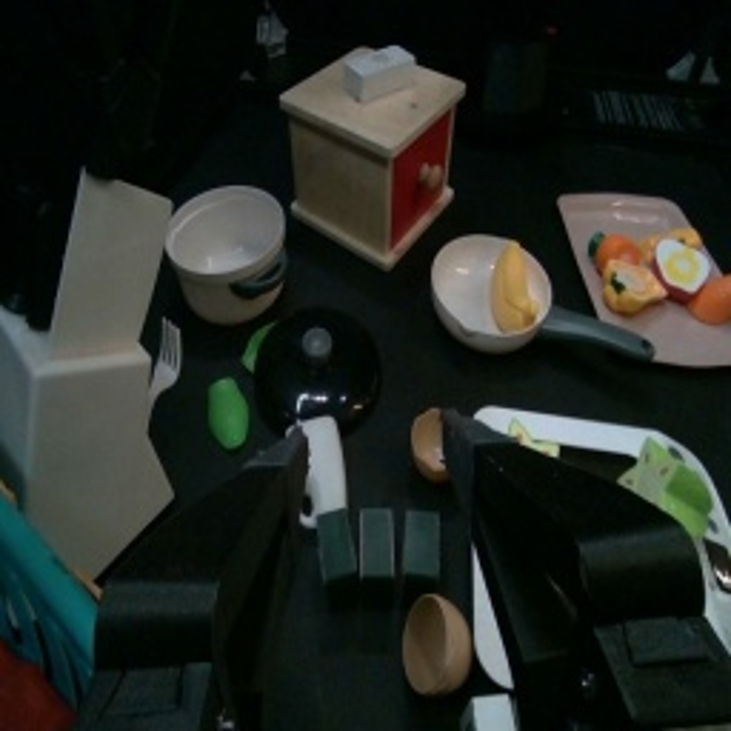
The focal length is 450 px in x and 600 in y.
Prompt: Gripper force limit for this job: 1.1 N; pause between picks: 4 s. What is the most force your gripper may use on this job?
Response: Your gripper may use at most 1.1 N of force.

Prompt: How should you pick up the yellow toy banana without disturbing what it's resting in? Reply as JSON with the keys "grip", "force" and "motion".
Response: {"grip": "close the jaws across the banana's narrow width", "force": "gentle", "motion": "lift straight up until clear of the rim"}

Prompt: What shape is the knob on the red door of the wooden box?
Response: The knob is rounded.

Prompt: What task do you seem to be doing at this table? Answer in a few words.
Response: Handling toy kitchen items

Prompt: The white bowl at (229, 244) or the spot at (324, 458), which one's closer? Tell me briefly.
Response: The spot at (324, 458).

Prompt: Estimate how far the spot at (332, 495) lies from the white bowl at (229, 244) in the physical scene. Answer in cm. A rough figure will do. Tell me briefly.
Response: Close to 26 cm.

